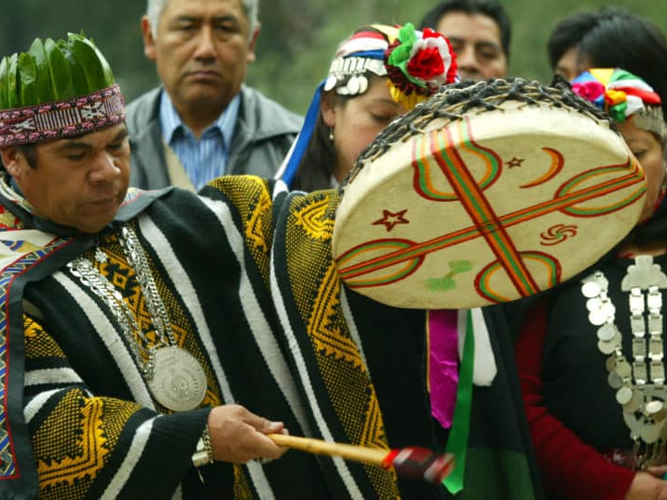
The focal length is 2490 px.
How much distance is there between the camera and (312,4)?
3074 cm

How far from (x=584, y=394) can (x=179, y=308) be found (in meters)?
1.40

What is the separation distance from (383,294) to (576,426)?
3.98ft

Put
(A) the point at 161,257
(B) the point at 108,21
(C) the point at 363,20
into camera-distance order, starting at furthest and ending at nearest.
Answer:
(B) the point at 108,21 > (C) the point at 363,20 > (A) the point at 161,257

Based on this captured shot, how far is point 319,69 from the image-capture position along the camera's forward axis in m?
26.0

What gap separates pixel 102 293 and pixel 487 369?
1145 millimetres

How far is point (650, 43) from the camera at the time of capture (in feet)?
29.9

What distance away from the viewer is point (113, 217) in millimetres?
6677

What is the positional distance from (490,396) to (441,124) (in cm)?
143

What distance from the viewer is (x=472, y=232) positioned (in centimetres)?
632

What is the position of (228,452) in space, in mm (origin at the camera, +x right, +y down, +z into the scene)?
(-254, 488, 6012)

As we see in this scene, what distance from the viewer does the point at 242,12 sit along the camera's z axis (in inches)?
391

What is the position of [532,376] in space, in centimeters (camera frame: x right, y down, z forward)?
(60, 38, 756)

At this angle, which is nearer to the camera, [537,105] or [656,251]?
[537,105]

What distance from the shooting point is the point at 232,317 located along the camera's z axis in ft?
22.2

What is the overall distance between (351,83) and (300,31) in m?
23.9

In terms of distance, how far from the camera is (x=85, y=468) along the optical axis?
5986 millimetres

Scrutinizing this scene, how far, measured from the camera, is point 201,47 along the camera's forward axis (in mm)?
9681

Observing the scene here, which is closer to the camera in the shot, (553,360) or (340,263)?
(340,263)

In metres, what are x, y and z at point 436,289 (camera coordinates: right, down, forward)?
(0.27, 0.10, 6.56)

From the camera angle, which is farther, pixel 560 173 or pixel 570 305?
pixel 570 305

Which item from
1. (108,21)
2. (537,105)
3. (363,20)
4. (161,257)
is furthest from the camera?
(108,21)

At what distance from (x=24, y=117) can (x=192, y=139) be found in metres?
3.59
